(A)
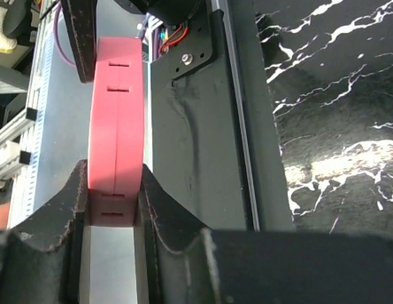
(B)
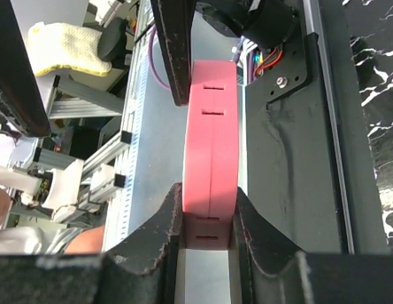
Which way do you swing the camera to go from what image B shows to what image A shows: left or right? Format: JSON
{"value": "right"}
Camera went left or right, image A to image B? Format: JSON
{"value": "left"}
